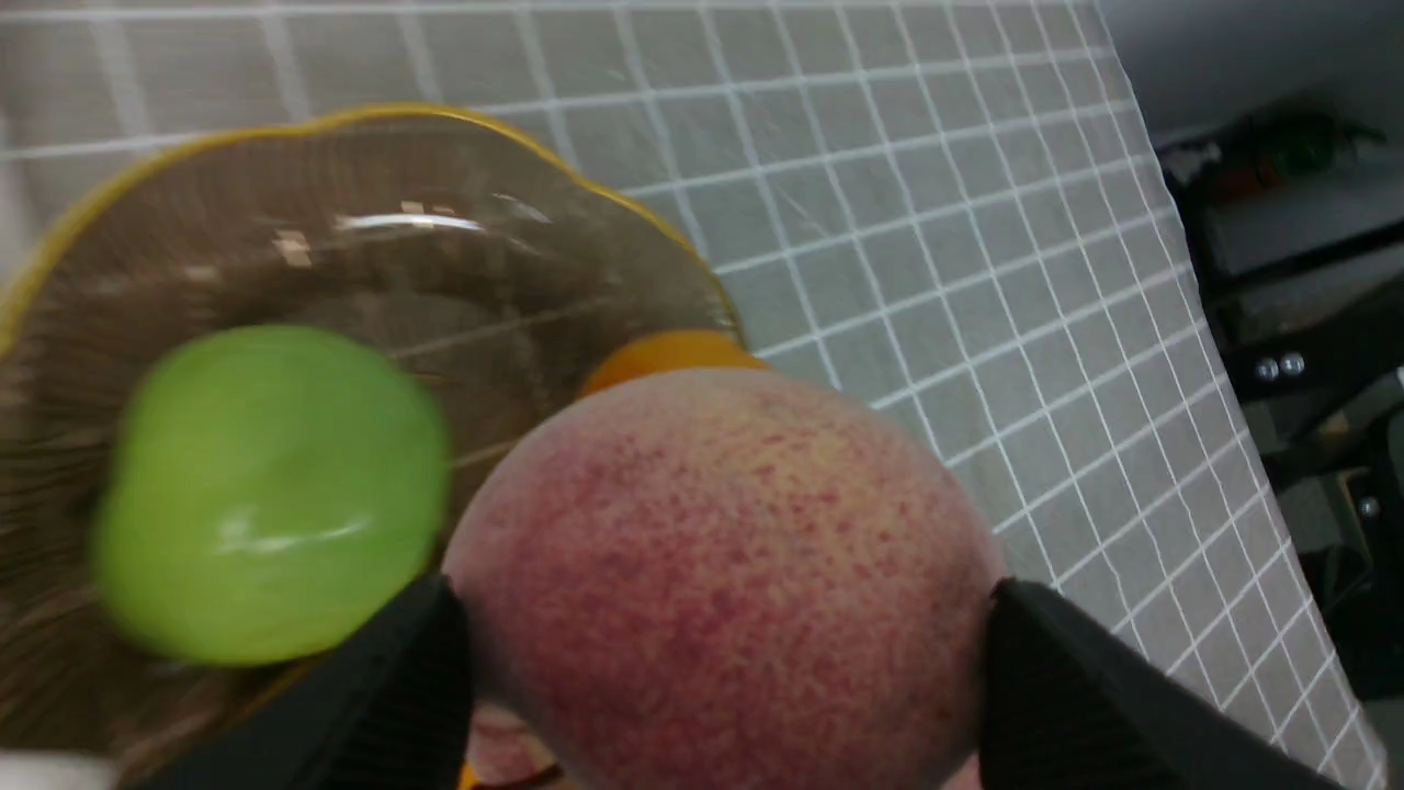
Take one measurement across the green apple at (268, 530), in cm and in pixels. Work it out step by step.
Actual size: about 8.0 cm
Opposite edges: (231, 667), (323, 331)
Apparent size = sqrt((323 - 231)^2 + (667 - 331)^2) = 348 px
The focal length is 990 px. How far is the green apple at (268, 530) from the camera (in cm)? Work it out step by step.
Depth = focal length * actual size / apparent size = 990 * 8.0 / 348 = 22.8 cm
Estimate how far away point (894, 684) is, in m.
0.103
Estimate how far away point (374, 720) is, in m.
0.091
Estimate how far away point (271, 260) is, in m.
0.294
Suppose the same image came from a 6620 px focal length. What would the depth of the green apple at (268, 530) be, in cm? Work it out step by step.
Depth = focal length * actual size / apparent size = 6620 * 8.0 / 348 = 152.2 cm
